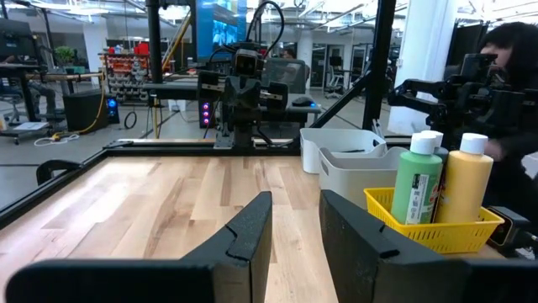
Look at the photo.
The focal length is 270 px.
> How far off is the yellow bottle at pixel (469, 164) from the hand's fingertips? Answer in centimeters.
33.5cm, roughly.
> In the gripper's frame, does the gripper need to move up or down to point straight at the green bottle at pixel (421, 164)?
It's down.
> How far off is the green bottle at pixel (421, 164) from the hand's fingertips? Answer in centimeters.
28.4cm, roughly.
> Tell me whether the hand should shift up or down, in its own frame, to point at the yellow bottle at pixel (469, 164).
It's down in the gripper's frame.
